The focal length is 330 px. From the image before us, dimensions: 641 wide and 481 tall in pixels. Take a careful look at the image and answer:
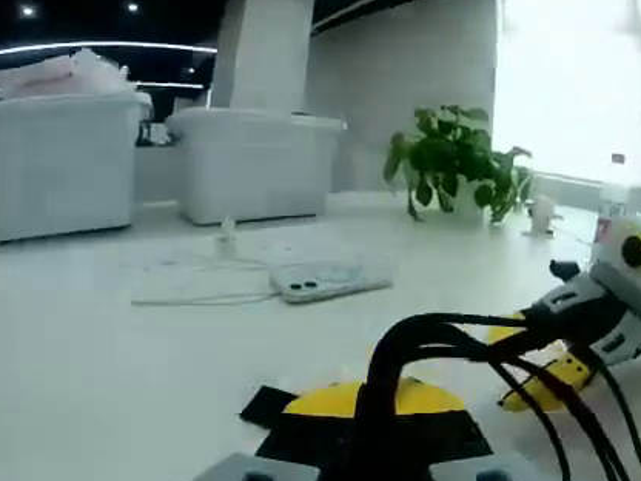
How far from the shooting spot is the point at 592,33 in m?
1.367

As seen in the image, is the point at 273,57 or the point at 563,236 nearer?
the point at 563,236

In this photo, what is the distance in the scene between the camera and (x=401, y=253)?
1.785ft

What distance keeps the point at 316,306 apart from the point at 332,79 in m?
4.042

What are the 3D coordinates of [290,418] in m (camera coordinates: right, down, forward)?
(-0.010, 0.048, 0.079)

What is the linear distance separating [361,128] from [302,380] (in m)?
3.537

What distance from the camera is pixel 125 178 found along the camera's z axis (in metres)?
0.566

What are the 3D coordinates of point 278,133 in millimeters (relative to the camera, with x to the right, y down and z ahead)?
(-96, -227, 671)

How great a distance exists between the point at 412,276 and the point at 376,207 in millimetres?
577

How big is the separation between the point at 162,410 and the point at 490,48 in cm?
297.8

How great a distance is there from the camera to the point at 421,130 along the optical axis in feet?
2.711

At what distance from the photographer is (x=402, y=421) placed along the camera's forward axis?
0.252 feet

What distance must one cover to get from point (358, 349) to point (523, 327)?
14.0 centimetres

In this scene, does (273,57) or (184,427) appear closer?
(184,427)

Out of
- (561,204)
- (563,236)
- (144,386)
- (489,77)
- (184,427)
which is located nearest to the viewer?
(184,427)

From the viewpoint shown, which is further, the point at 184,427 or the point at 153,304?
the point at 153,304

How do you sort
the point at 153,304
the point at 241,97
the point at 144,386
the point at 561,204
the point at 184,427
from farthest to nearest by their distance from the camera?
1. the point at 241,97
2. the point at 561,204
3. the point at 153,304
4. the point at 144,386
5. the point at 184,427

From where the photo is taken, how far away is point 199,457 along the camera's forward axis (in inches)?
5.82

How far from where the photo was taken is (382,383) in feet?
0.325

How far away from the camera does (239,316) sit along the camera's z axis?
315 mm

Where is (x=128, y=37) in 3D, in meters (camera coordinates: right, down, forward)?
(-3.089, -2.916, 3.584)

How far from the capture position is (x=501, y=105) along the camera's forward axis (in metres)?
2.156

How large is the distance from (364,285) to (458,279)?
0.148 m
